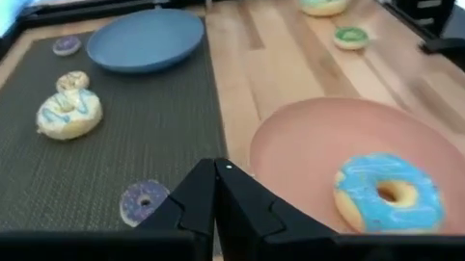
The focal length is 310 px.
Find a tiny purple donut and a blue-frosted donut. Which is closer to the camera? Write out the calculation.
Tiny purple donut: at (145, 194), depth ≈ 30.5 cm
Blue-frosted donut: at (388, 195), depth ≈ 26.2 cm
Depths: 26.2 < 30.5
Closer to the camera: blue-frosted donut
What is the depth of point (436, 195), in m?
0.245
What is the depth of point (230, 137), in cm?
37.2
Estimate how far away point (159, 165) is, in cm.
35.2
